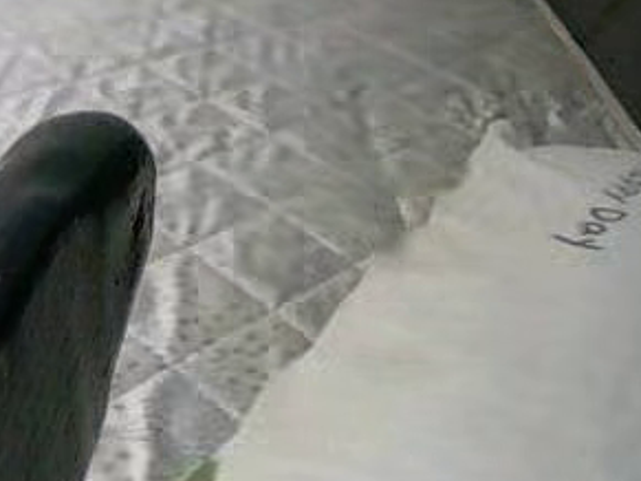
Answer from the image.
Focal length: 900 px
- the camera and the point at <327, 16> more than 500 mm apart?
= Yes.
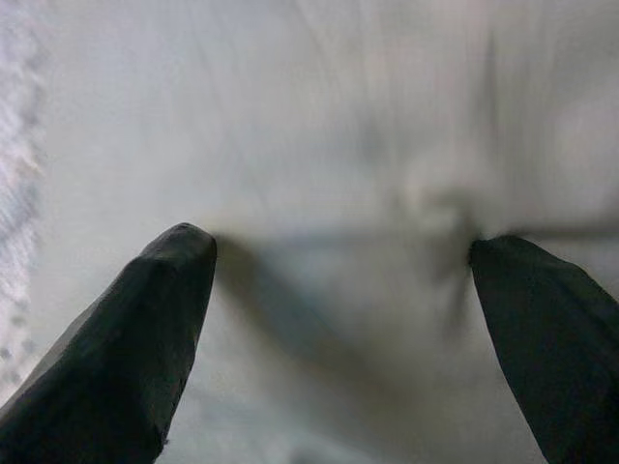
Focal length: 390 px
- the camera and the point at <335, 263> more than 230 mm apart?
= No.
